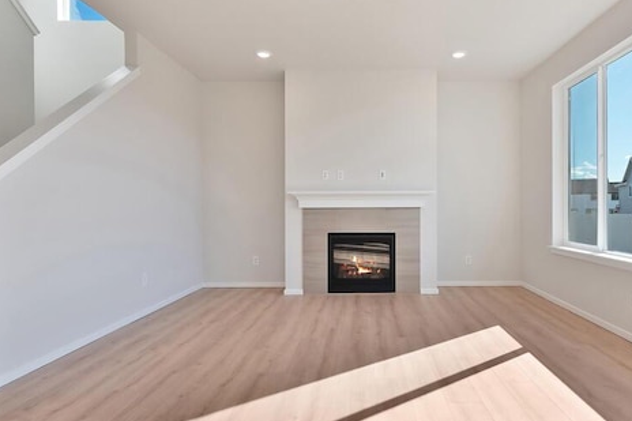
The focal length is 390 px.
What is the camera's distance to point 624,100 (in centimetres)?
312

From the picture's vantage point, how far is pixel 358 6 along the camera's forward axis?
3255 mm

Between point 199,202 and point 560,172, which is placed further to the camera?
point 199,202

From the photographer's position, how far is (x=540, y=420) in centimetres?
184

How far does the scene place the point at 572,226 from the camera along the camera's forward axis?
13.2 ft

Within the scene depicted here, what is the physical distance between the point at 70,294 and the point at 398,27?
11.6 feet

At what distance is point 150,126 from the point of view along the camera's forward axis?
4.33 m

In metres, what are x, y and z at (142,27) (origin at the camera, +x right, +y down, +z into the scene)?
(-1.62, -1.74, 3.98)

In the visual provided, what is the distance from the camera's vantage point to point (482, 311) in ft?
12.6

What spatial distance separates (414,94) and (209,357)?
12.1ft

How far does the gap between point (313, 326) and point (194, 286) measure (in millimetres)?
2258

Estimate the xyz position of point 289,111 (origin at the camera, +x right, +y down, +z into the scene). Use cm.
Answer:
(-30, -124, 497)

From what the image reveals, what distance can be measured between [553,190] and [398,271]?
205 cm

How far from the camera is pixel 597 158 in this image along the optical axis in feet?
11.5

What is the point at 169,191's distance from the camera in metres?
4.71

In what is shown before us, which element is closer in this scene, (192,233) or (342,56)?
(342,56)

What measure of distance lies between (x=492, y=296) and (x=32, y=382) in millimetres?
4226

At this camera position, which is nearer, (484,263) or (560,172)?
(560,172)

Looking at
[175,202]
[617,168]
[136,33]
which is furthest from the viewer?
[175,202]

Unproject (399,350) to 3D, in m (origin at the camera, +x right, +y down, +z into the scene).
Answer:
(0.63, 1.04, 2.89)

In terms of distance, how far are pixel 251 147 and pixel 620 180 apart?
426 cm

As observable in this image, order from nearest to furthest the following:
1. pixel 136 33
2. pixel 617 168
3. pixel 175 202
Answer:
pixel 617 168
pixel 136 33
pixel 175 202

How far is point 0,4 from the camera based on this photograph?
13.7ft
